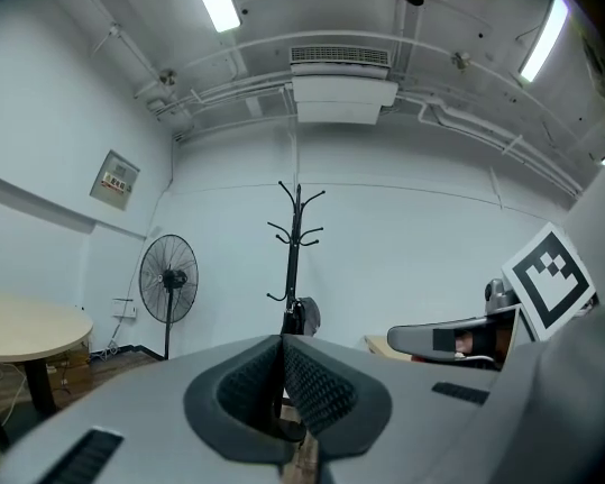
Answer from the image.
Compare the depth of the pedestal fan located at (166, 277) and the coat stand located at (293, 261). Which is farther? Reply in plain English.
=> Ranking the pedestal fan located at (166, 277) and the coat stand located at (293, 261) by depth, the farther comes out as the pedestal fan.
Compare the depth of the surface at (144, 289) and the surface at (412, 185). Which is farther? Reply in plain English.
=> Ranking the surface at (144, 289) and the surface at (412, 185) by depth, the farther comes out as the surface at (412, 185).
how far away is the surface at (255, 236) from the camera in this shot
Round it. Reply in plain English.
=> From where the picture was taken, the surface at (255, 236) is about 1.7 m away.
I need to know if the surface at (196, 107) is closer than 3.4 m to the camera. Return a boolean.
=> true
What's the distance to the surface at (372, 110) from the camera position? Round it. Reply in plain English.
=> The scene depth at the surface at (372, 110) is 1.6 m.
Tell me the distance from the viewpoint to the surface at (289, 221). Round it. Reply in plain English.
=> The scene depth at the surface at (289, 221) is 1.7 m.
